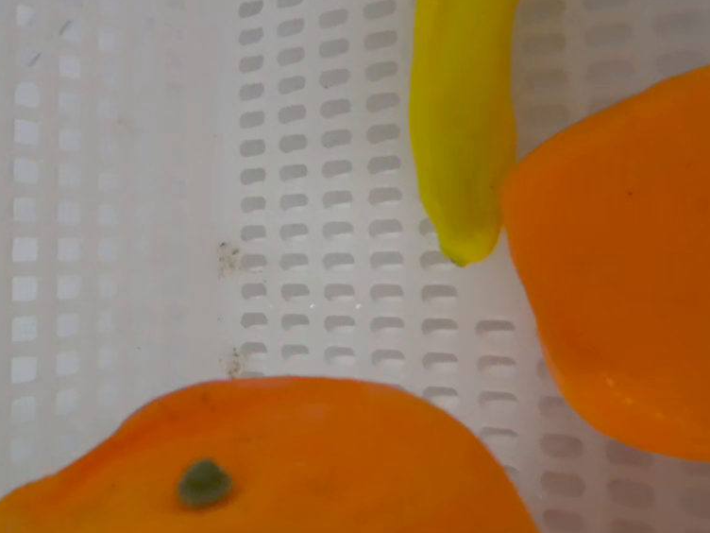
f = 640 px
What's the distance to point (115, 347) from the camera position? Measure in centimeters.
19.2 centimeters

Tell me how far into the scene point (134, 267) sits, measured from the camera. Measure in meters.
0.199 meters

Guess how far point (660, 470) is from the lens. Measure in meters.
0.185 meters

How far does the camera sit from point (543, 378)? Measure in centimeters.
19.3 centimeters

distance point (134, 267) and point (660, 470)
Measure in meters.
0.157 meters

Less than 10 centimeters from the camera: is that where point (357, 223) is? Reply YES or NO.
NO

